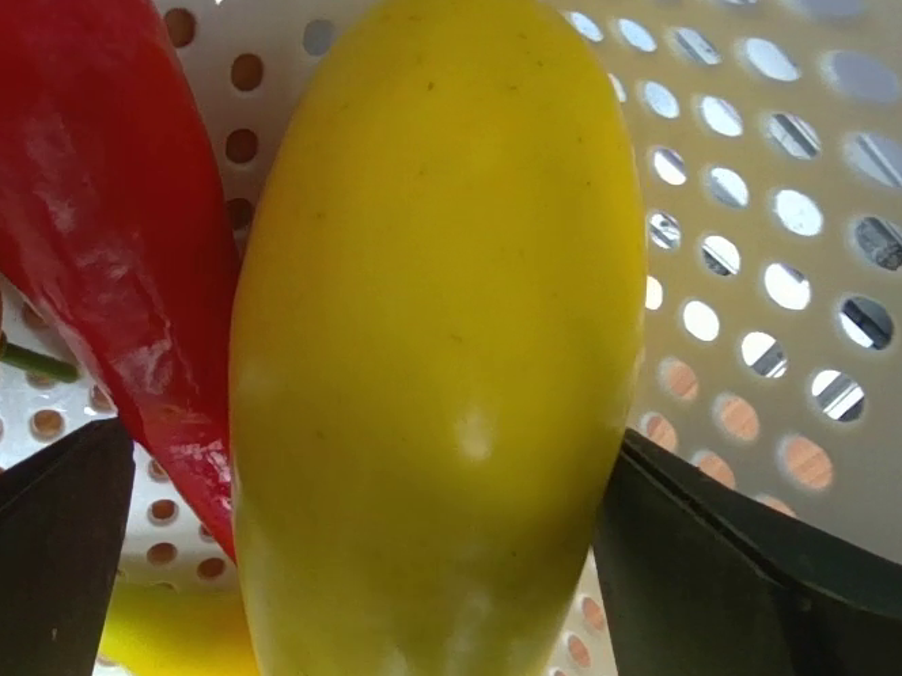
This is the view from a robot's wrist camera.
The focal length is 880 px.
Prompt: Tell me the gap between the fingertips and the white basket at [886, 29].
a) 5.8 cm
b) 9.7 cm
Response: b

